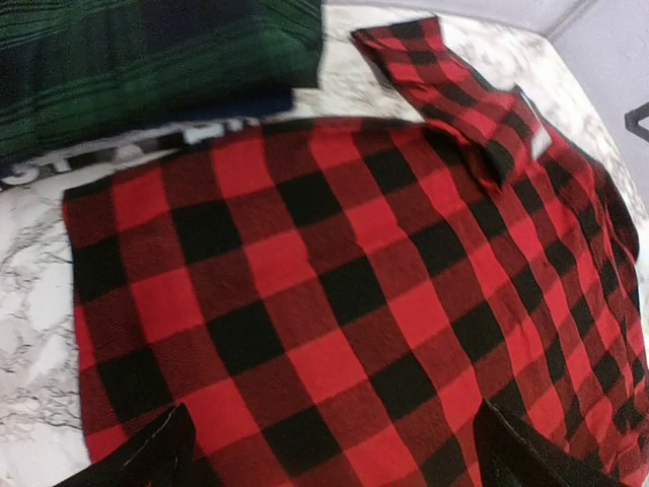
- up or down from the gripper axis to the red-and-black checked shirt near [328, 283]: down
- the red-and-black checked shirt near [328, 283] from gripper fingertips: 14 centimetres
